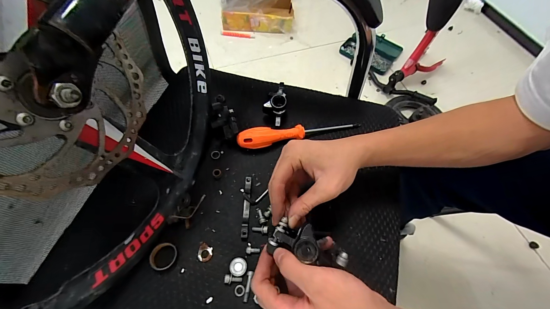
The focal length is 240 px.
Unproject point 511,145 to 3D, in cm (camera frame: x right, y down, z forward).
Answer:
(27.5, -1.1, 27.6)

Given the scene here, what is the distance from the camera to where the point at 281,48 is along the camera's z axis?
1.17m

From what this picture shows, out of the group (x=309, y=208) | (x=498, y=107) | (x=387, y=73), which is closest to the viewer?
(x=309, y=208)

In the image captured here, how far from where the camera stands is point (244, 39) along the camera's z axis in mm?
1185

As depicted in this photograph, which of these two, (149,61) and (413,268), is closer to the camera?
(149,61)

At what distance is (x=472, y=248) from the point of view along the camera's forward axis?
0.75 m

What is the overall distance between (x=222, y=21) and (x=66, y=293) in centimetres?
118.0

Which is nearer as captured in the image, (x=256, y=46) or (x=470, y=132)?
(x=470, y=132)

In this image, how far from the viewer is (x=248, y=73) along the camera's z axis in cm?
113.1

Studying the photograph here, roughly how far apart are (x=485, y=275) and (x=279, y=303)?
0.85 m

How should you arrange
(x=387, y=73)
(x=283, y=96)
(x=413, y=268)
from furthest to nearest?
1. (x=387, y=73)
2. (x=413, y=268)
3. (x=283, y=96)

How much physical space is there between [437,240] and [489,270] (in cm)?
15.8

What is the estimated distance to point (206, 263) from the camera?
0.30 metres

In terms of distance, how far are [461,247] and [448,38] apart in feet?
3.63

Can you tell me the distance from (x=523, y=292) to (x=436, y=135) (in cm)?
80.6

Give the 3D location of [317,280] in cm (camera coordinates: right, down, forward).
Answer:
(3.5, 10.4, 19.5)

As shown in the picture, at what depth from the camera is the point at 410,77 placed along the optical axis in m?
1.08

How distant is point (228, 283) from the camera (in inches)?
11.36

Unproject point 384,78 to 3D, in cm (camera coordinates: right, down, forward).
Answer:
(49.5, -34.5, 106.9)

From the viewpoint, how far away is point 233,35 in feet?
3.92

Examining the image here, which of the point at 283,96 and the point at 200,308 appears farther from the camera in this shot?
the point at 283,96

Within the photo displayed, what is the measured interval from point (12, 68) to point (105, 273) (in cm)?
21.7

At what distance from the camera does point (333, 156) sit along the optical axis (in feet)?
0.86
